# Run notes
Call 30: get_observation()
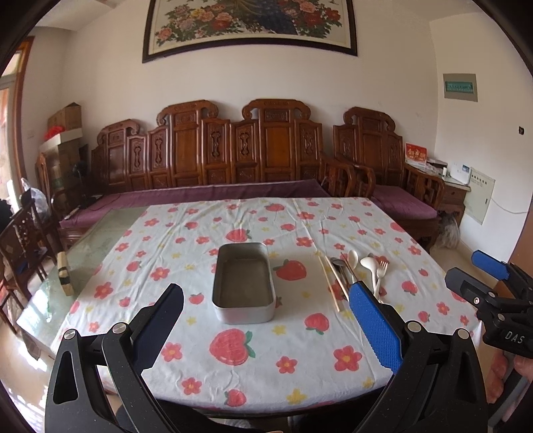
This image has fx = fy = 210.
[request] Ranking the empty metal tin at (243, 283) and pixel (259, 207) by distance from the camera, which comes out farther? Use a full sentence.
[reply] Depth comparison of the empty metal tin at (243, 283) and pixel (259, 207): the farther is pixel (259, 207).
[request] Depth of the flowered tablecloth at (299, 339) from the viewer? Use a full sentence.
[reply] The depth of the flowered tablecloth at (299, 339) is 34 centimeters.
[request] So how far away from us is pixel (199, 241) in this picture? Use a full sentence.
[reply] Pixel (199, 241) is at a depth of 63 centimeters.
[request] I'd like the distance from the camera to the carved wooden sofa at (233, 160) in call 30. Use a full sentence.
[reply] From where the picture was taken, the carved wooden sofa at (233, 160) in call 30 is about 146 centimeters away.
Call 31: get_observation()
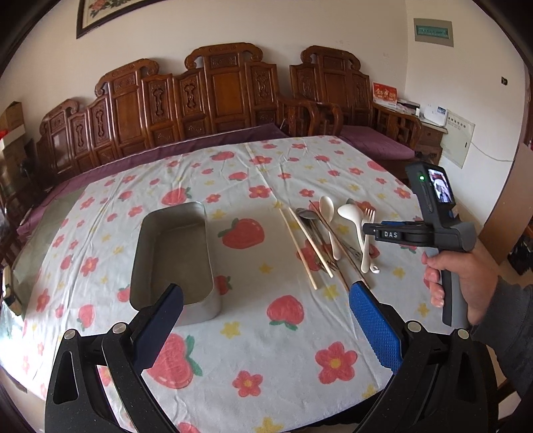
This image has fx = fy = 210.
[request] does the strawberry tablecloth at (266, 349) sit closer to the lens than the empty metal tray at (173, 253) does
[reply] Yes.
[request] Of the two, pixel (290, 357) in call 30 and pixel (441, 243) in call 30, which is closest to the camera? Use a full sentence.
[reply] Of pixel (290, 357) in call 30 and pixel (441, 243) in call 30, the one in front from the camera's view is pixel (290, 357) in call 30.
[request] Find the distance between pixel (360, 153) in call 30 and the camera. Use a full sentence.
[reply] The distance between the lens and pixel (360, 153) in call 30 is 147 centimeters.
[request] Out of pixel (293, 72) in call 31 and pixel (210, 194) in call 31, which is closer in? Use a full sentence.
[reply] Of the two, pixel (293, 72) in call 31 and pixel (210, 194) in call 31, the one nearest the camera is pixel (210, 194) in call 31.
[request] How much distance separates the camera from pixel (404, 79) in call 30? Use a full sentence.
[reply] The estimated depth of pixel (404, 79) in call 30 from the camera is 121 centimeters.
